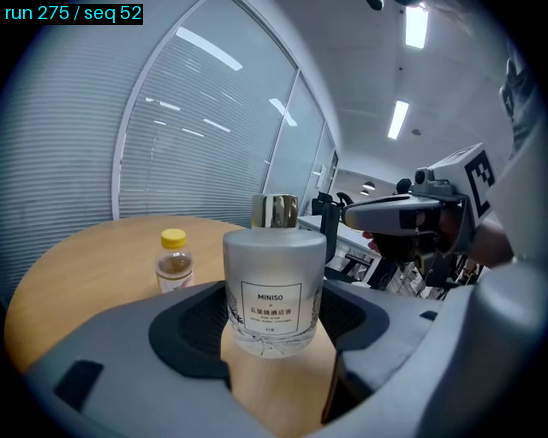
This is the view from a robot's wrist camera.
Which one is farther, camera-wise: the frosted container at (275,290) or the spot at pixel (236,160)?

The spot at pixel (236,160) is deeper.

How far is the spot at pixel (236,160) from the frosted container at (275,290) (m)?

About 1.0 m.

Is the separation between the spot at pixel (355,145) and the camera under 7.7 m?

Yes.

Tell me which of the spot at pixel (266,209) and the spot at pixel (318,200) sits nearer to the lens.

The spot at pixel (266,209) is closest.

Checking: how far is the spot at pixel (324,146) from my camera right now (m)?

Roughly 2.2 m.

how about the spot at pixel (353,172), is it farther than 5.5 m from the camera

No.

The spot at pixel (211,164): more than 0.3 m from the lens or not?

Yes.

